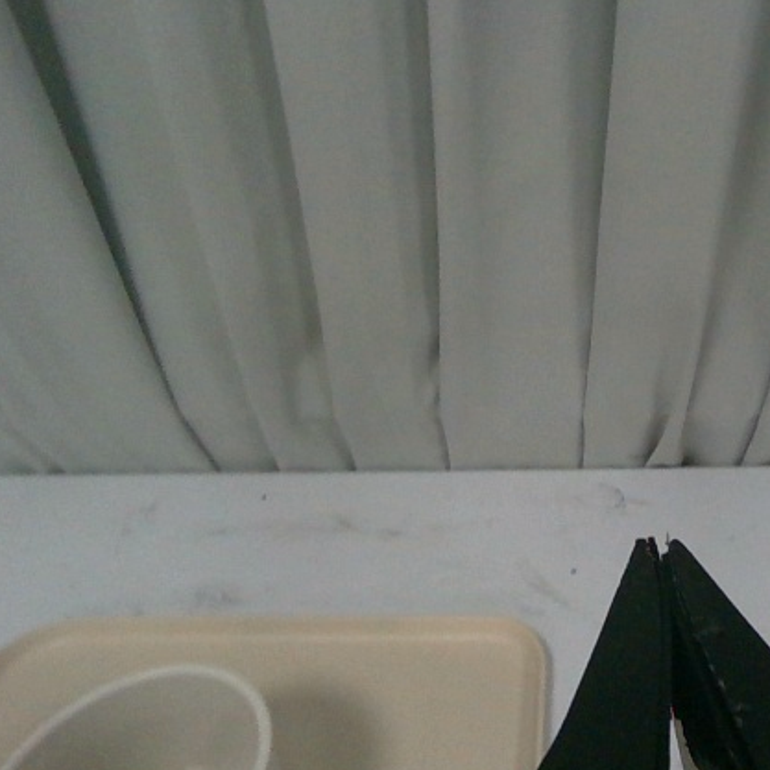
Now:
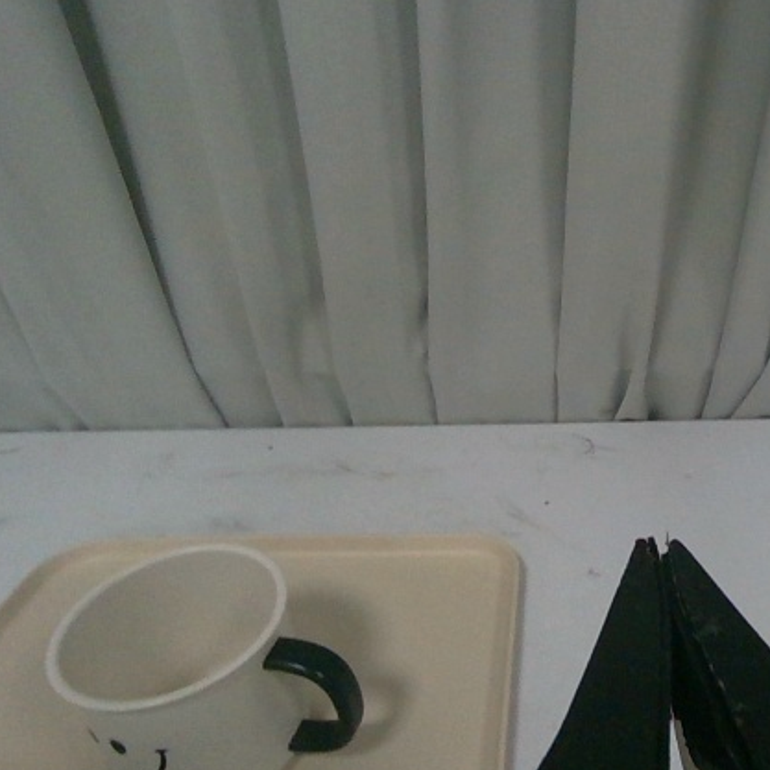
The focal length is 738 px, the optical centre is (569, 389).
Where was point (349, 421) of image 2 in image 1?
[352, 466]
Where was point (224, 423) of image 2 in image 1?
[213, 466]
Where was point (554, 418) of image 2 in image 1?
[580, 464]
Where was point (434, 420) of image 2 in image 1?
[446, 465]
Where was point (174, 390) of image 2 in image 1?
[156, 433]
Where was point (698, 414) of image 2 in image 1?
[739, 460]
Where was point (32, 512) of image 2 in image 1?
out of view
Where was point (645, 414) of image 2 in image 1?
[680, 460]
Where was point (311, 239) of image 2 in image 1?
[306, 271]
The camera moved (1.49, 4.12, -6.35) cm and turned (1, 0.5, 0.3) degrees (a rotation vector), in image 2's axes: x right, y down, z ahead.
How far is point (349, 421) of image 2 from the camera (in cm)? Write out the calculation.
In image 1: (352, 466)
Lens distortion: small
Without the rotation = (352, 466) rotated by (-1, -0.5, -0.3) degrees = (345, 480)
Parallax in y = 480 − 421 = 59 px
Pixels from centre = 480 − 389 = 91 px
Depth = (focal length × move down − pixels from centre × move ahead) / parallax = (738 × 4.12 − 91 × (-6.35)) / 59 = (3040.56 − (-577.85)) / 59 = 3618.41 / 59 = 61.3 cm
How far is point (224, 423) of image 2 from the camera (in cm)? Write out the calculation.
In image 1: (213, 466)
Lens distortion: small
Without the rotation = (213, 466) rotated by (-1, -0.5, -0.3) degrees = (205, 481)
Parallax in y = 481 − 423 = 58 px
Pixels from centre = 481 − 389 = 92 px
Depth = (focal length × move down − pixels from centre × move ahead) / parallax = (738 × 4.12 − 92 × (-6.35)) / 58 = (3040.56 − (-584.2)) / 58 = 3624.76 / 58 = 62.5 cm
